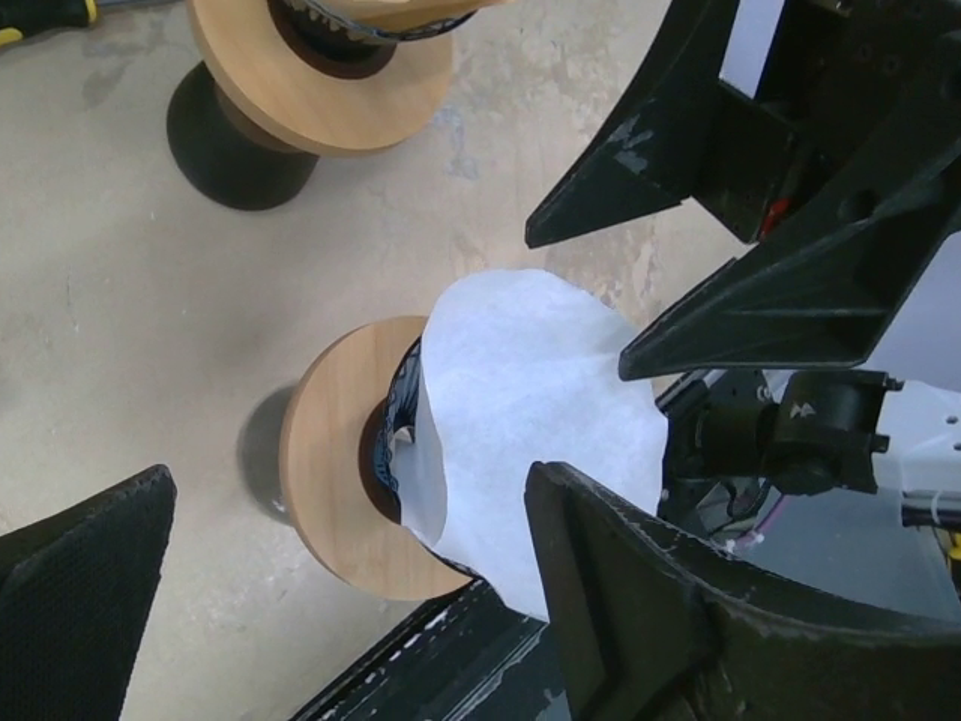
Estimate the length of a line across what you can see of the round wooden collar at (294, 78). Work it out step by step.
Actual span ≈ 10.3 cm
Edge pixels: (204, 61), (439, 105)
Span in the image = sqrt((439 - 204)^2 + (105 - 61)^2) = 239 px
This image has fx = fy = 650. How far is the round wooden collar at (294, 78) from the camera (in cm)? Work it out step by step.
Depth = focal length * actual span / span in the image = 650 * 10.3 / 239 = 28.0 cm
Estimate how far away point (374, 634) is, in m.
0.411
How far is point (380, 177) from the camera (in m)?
0.441
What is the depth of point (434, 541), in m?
0.181
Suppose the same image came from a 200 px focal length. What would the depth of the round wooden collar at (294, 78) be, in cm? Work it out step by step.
Depth = focal length * actual span / span in the image = 200 * 10.3 / 239 = 8.6 cm
